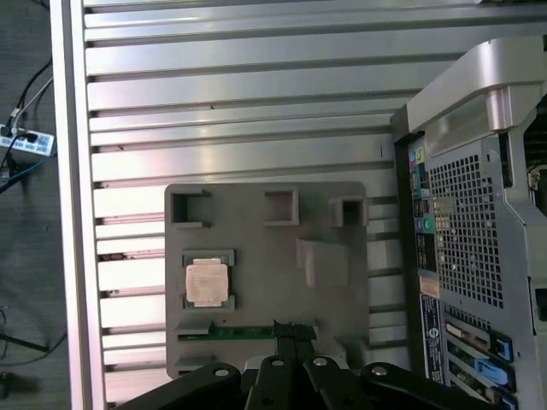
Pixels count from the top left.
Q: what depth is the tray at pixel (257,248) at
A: about 364 millimeters
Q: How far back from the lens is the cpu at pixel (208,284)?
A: about 346 millimeters
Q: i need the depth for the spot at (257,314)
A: about 362 millimeters
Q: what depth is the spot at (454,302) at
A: about 291 millimeters
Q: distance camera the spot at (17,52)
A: about 1203 millimeters
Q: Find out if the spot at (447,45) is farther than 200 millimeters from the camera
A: yes
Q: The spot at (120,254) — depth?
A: about 374 millimeters
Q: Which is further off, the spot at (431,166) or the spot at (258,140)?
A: the spot at (258,140)
